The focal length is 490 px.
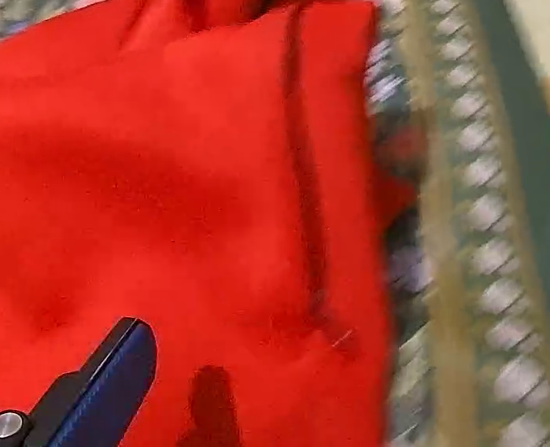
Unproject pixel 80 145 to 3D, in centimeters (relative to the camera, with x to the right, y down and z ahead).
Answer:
(-7.4, -2.7, 17.2)

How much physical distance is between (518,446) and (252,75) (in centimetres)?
14.5

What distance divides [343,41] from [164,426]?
138mm

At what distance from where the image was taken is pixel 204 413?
0.439 feet

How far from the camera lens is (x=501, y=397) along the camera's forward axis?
12.4 cm

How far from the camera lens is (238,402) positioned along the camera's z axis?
134mm

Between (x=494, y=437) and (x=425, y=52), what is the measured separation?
0.18 metres

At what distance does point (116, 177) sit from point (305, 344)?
89 mm

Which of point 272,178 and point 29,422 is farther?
point 272,178

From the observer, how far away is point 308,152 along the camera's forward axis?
0.508 feet

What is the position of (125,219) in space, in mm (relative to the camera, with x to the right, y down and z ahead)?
(-54, -1, 170)

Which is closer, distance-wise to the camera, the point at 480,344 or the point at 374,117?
the point at 480,344

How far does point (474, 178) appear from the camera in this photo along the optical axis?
183 mm

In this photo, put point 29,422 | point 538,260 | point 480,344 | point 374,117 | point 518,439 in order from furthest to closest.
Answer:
point 374,117 > point 538,260 > point 480,344 > point 518,439 > point 29,422

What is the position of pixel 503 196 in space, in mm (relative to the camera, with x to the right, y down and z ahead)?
(89, -10, 175)

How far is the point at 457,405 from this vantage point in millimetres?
126

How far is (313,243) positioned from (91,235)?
84 mm

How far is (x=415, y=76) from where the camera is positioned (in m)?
0.22

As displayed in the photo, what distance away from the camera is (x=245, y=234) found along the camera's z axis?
0.509 feet

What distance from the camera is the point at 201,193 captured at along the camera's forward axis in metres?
0.16

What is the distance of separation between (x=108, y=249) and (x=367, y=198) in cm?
9.4

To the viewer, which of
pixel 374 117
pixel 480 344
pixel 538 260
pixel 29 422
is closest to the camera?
pixel 29 422

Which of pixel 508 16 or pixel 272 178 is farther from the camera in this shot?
pixel 508 16
